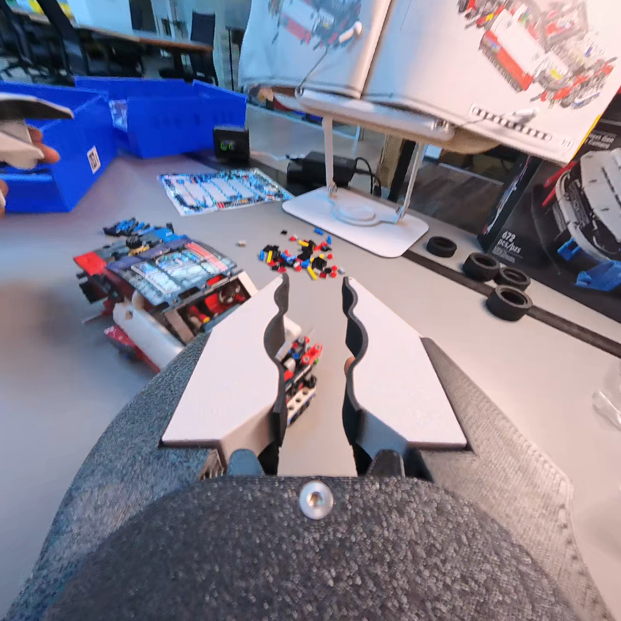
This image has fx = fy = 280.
Question: What's the depth of the spot at <102, 3> in this frame? Tell me briefly.
Answer: Depth: 3001 millimetres.

Question: Is the gap between the camera and the spot at <262, 309> smaller than 60 millimetres? (yes/no)
Answer: No.

Question: Is the camera more than 170 millimetres away from the spot at <168, 404>? (yes/no)
Answer: No.

